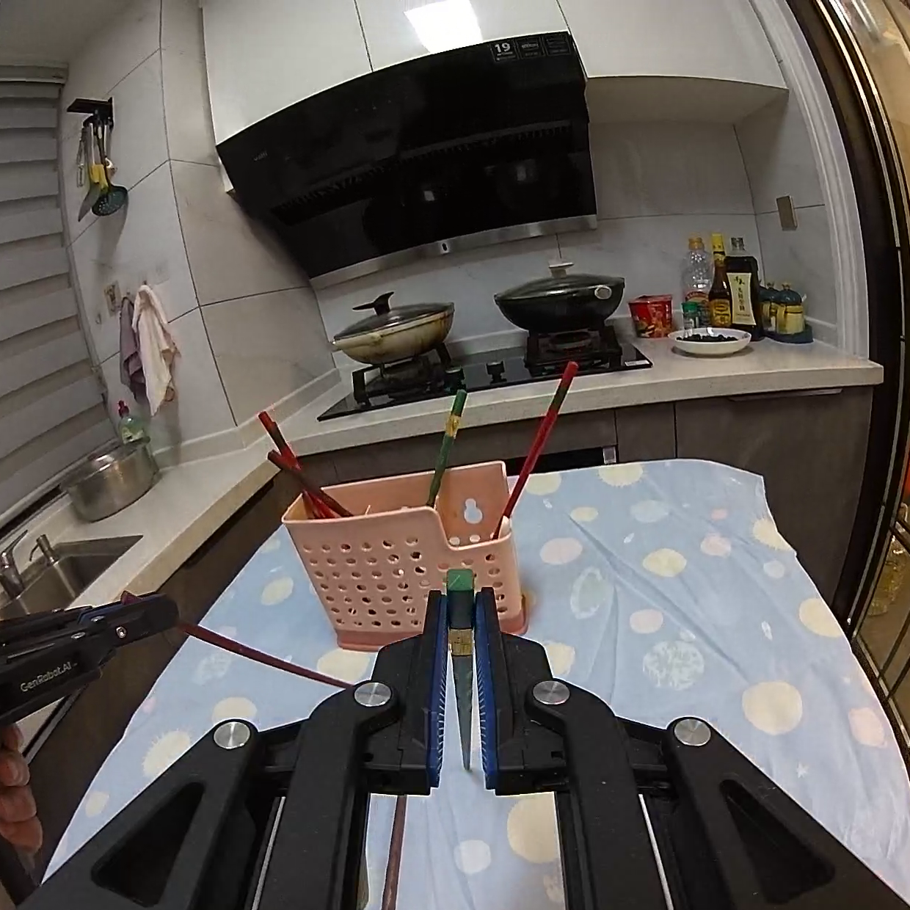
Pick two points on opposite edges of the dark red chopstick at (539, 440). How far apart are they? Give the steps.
Actual span ≈ 15.2 cm
Edge pixels: (497, 538), (574, 362)
Span in pixels = √((574 − 497)² + (538 − 362)²) = 192 px
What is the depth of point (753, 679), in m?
0.278
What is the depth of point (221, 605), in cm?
52.0
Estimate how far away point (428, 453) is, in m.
0.919
